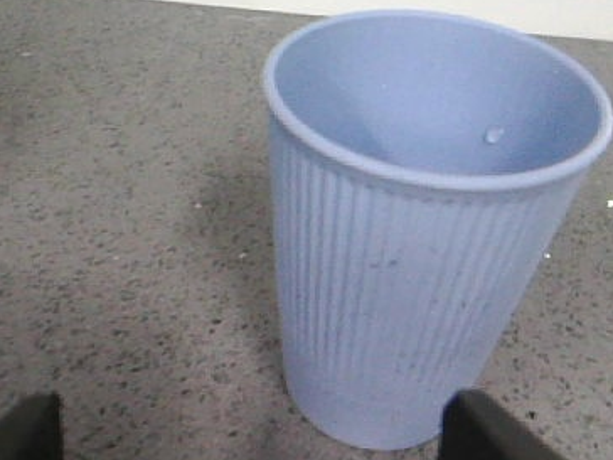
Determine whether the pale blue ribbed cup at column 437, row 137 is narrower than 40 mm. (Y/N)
N
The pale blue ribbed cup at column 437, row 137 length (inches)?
4.5
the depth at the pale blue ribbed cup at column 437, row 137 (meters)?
0.238
